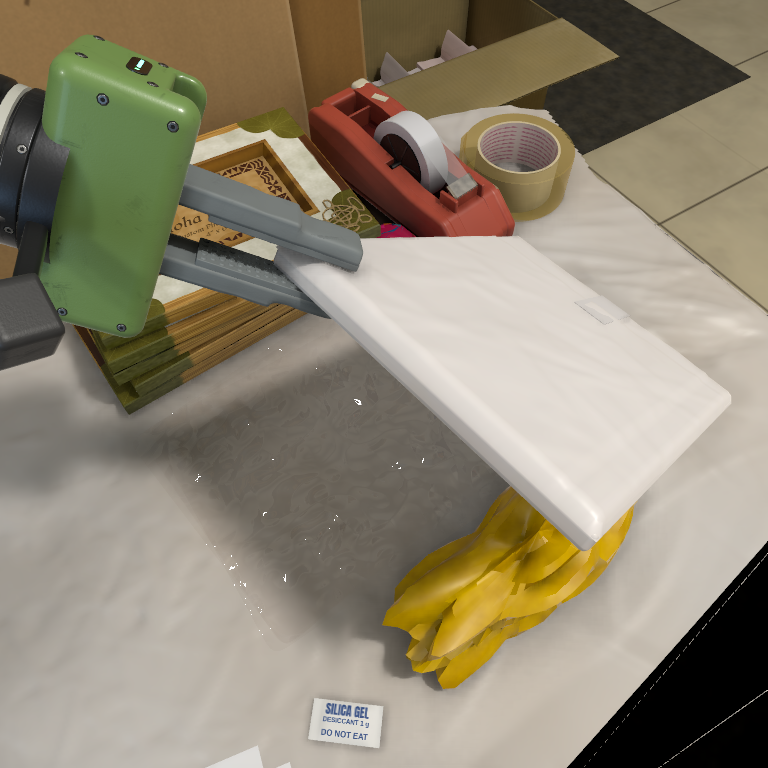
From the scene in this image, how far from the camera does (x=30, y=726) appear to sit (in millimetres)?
400

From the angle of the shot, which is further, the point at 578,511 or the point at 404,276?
the point at 404,276

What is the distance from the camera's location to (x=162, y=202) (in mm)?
254

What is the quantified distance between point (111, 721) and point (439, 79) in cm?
98.7

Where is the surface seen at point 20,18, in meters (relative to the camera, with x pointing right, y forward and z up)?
(-0.289, 0.508, 0.290)

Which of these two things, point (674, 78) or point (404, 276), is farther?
point (674, 78)

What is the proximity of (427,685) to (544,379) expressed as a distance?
0.231 meters

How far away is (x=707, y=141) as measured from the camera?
156.4cm

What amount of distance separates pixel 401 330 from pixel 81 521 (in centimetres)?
32.8

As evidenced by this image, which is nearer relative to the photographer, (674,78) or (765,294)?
(765,294)

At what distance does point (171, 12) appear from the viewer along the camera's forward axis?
0.562 meters

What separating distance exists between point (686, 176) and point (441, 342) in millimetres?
1467

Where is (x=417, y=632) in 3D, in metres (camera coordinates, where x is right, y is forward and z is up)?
(0.021, 0.394, -0.153)

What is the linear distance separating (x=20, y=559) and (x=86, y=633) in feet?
0.257

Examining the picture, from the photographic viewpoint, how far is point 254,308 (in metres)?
0.526

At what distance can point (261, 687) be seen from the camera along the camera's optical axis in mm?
411

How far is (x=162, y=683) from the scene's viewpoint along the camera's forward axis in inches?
16.25

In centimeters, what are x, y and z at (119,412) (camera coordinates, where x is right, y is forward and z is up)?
(-21.6, 52.3, -2.3)

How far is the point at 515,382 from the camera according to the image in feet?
0.931

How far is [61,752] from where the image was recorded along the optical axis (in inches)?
15.41

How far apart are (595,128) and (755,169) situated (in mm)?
382

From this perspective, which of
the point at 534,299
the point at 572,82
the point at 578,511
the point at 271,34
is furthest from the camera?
the point at 572,82

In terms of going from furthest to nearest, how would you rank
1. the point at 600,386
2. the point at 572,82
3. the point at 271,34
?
the point at 572,82 > the point at 271,34 > the point at 600,386
